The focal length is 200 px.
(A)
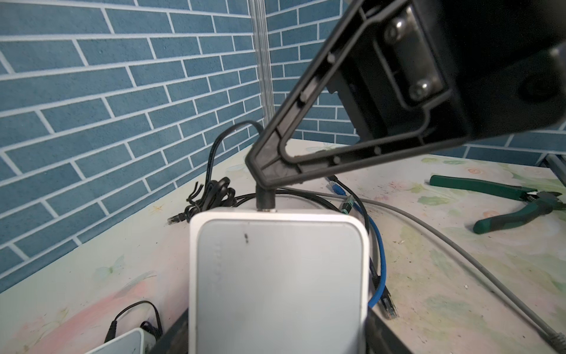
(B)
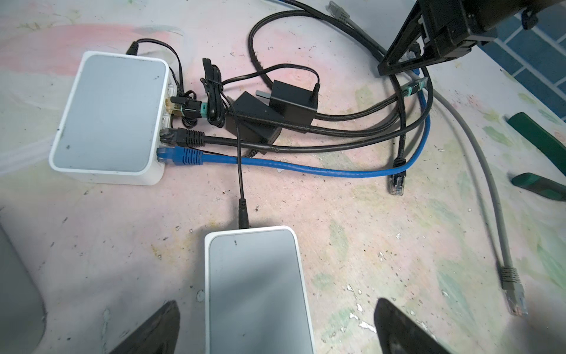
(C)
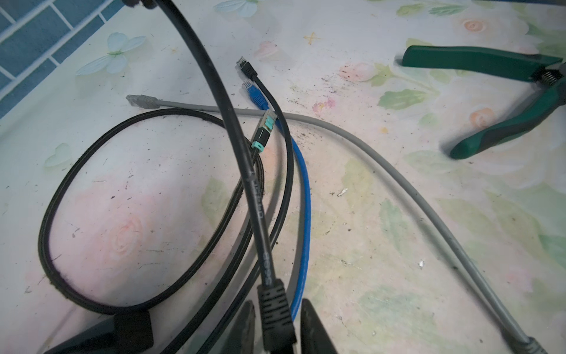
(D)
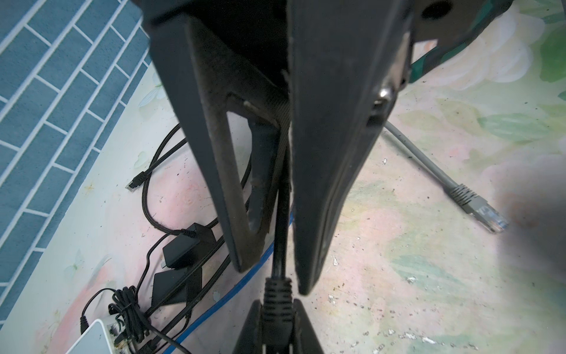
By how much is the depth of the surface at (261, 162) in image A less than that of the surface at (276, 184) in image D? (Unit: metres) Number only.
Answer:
0.02
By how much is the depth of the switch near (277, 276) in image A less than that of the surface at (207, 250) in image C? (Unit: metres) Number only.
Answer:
0.10
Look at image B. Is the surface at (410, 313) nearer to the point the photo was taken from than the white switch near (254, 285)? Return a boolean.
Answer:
False
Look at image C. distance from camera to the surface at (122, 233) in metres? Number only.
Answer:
0.20
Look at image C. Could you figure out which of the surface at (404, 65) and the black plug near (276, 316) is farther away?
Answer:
surface at (404, 65)
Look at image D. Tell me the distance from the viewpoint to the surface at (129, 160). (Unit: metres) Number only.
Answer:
0.39
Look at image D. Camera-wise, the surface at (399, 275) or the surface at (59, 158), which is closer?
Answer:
surface at (399, 275)
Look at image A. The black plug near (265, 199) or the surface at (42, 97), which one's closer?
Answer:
black plug near (265, 199)
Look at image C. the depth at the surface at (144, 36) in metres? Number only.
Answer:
0.34
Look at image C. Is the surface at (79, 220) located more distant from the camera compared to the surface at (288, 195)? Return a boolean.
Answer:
True
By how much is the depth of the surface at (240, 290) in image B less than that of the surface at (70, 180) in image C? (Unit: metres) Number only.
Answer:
0.09
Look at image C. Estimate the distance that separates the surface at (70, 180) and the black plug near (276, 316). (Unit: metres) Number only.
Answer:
0.28
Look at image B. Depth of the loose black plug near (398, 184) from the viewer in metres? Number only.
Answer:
0.22
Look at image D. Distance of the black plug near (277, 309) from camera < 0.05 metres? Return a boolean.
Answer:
False
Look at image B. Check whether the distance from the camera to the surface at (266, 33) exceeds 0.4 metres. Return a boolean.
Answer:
False
